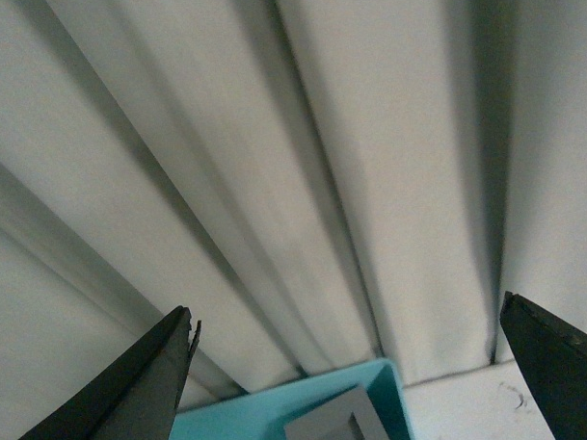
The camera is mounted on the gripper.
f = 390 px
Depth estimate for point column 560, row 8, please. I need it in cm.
15.6 centimeters
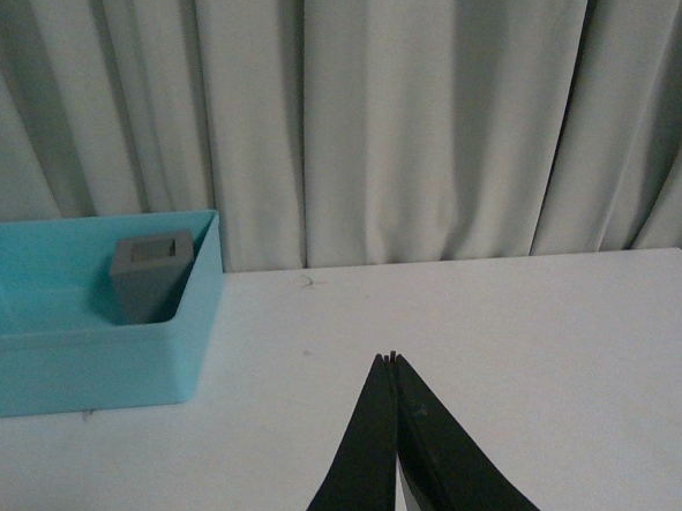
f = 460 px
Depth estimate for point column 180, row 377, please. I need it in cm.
42.4 centimeters
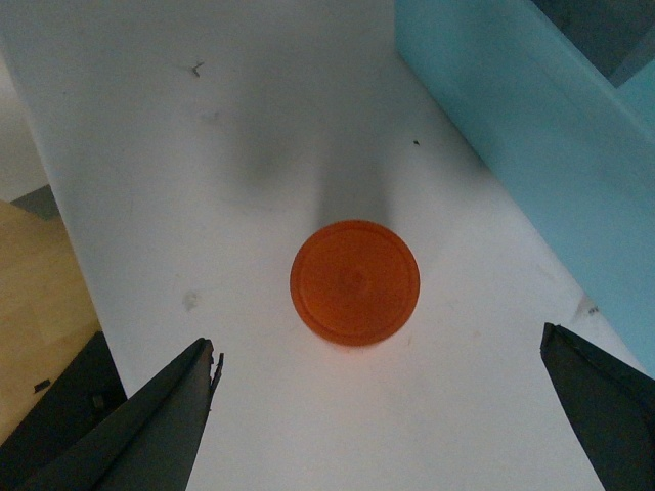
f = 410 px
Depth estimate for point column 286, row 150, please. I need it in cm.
24.7 centimeters
